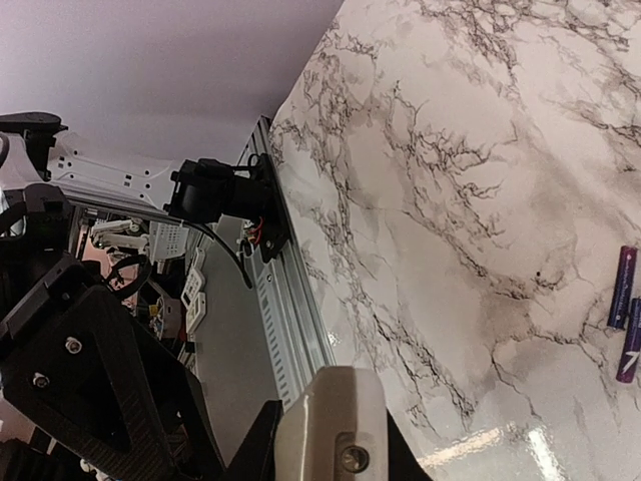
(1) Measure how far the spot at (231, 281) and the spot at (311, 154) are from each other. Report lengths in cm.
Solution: The distance is about 29.8cm.
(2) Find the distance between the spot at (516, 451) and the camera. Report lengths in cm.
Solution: Its depth is about 15.8cm.
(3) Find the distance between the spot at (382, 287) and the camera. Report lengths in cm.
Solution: 29.4cm, roughly.
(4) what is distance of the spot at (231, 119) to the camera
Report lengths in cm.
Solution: It's 63.8cm away.
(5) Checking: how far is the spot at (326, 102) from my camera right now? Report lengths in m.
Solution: Roughly 0.440m from the viewpoint.
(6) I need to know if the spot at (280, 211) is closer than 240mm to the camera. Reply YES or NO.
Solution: NO
